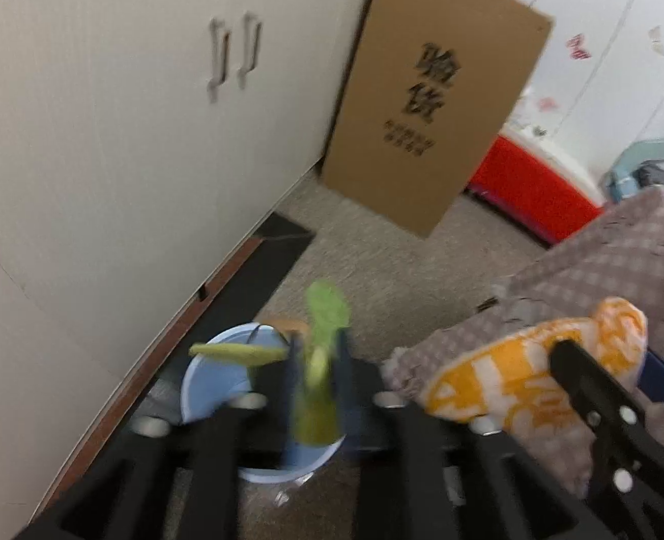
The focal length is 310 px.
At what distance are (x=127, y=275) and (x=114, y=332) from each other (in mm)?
114

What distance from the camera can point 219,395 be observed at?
546 millimetres

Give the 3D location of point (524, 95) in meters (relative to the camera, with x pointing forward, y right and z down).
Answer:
(0.902, 0.758, -0.662)

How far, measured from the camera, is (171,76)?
0.904 ft

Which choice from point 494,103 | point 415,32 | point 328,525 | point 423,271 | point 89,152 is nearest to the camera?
point 89,152

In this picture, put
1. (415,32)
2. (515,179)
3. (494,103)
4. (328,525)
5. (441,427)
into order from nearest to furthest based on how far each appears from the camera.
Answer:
(441,427), (328,525), (415,32), (494,103), (515,179)

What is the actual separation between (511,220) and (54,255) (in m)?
1.547

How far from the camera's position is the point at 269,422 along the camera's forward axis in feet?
0.241

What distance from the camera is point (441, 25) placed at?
1.780 feet

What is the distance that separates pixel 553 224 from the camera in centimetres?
111.5

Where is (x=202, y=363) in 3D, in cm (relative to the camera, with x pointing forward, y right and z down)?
(42.8, -19.2, 14.2)

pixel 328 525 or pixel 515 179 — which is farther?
pixel 515 179

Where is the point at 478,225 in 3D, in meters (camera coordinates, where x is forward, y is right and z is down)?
(1.178, 0.603, -0.177)

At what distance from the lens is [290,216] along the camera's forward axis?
0.951 metres

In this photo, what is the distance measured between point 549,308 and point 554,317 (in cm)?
1.3

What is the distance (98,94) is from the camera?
0.655 feet

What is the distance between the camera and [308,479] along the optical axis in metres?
0.563

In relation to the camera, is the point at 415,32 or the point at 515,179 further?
the point at 515,179

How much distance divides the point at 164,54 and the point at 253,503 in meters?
0.769

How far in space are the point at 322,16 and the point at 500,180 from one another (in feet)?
3.165

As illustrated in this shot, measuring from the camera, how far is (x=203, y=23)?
0.856 feet

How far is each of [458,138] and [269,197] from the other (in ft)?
1.777
